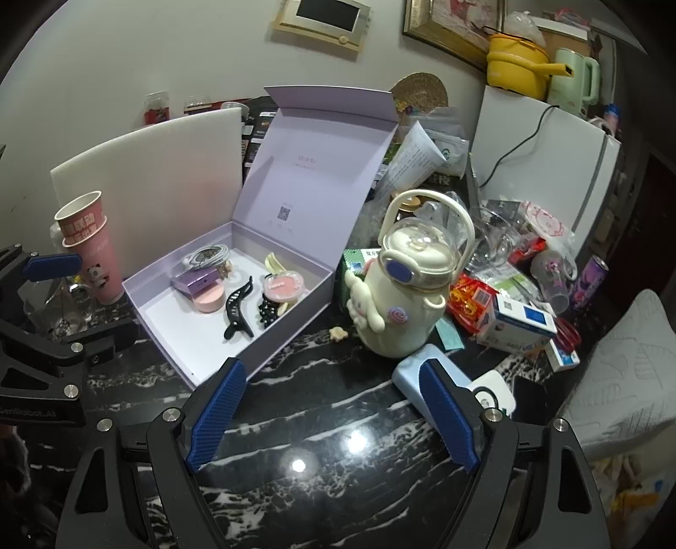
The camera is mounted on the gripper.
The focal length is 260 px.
* **point (541, 213) depth estimate (inches):** 21
* **point (541, 360) depth (inches):** 13
* **point (167, 142) range from camera (inches):** 11
* **estimated depth of point (141, 419) (inches):** 8
* **point (355, 134) camera depth (inches):** 12
* **camera depth of point (187, 325) (inches):** 13
* **depth to point (273, 332) (inches):** 11
